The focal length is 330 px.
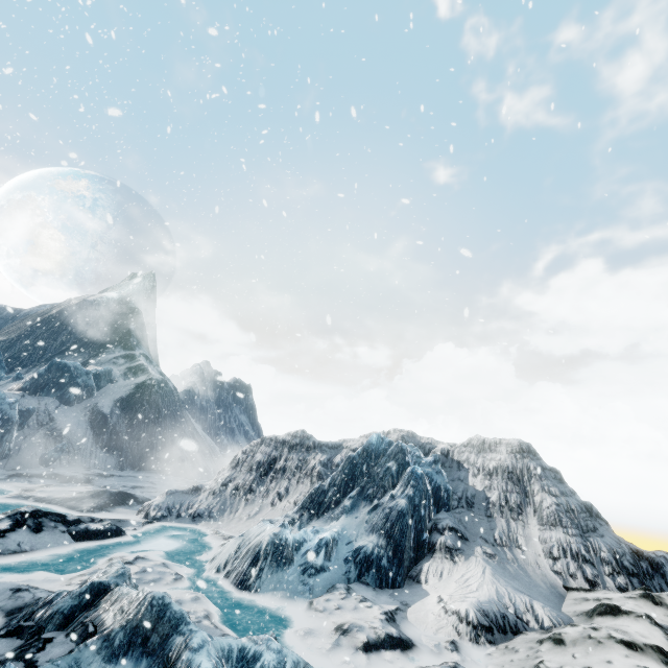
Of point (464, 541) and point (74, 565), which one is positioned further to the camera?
point (464, 541)

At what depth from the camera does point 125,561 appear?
9.75 metres

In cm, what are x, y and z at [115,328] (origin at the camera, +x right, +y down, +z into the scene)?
(-3474, -91, 5306)

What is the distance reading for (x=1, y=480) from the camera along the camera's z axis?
20.5 meters

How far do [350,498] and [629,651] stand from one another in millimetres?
9494

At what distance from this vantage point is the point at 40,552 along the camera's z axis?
10.2 meters

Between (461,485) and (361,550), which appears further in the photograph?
(461,485)

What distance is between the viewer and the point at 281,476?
1902 cm

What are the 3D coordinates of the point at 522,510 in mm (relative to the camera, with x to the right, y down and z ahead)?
(7456, 7002, 13219)

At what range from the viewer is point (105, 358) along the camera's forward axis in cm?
4472

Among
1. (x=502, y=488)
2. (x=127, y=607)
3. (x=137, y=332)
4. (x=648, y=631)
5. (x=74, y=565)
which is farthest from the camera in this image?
(x=137, y=332)

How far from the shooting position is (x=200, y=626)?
277 inches

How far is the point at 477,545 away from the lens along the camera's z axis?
39.2 feet

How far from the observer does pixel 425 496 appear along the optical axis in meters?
13.7

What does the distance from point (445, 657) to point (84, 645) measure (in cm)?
698

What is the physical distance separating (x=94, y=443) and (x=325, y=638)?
109ft

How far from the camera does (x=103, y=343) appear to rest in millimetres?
49875

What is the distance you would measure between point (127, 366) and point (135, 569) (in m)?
41.4

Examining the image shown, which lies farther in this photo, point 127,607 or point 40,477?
point 40,477

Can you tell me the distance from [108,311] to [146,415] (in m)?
28.8

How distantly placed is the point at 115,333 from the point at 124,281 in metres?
19.7

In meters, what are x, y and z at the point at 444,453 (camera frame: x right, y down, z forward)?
(5.98, 6.49, 18.12)

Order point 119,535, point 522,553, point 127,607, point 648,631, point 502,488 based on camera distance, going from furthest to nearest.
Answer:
1. point 502,488
2. point 119,535
3. point 522,553
4. point 648,631
5. point 127,607
